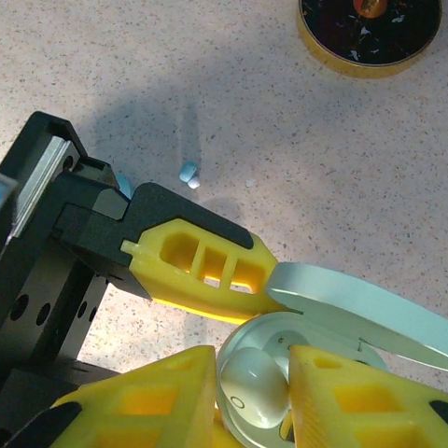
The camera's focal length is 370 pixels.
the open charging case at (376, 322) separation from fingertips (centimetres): 3.3
